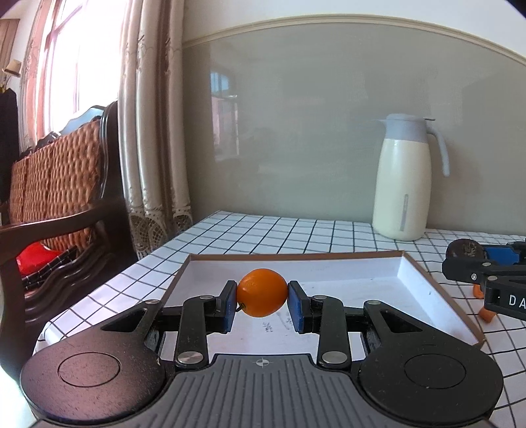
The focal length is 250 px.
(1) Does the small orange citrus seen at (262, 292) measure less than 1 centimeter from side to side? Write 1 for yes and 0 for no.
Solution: 0
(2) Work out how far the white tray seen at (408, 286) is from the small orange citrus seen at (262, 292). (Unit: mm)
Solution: ~284 millimeters
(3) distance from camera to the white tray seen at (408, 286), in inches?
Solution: ~12.4 inches
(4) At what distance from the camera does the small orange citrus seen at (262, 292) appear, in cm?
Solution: ~13.8 centimeters
